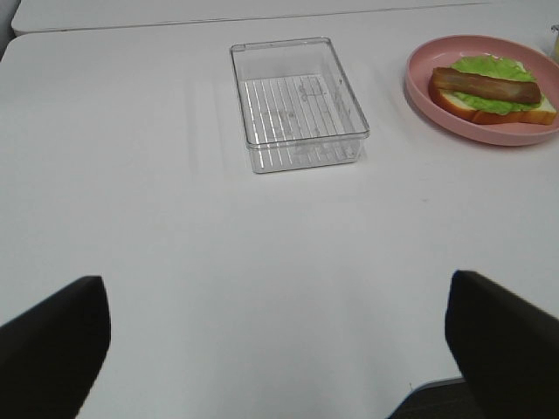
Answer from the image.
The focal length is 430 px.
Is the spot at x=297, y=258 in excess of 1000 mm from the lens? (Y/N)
N

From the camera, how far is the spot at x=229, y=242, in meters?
Approximately 0.42 m

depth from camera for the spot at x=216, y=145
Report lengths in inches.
Approximately 20 in

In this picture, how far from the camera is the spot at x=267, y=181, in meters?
Approximately 0.47 m

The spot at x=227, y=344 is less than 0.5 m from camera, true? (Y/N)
Y

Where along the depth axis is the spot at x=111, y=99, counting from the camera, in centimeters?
Approximately 56 cm

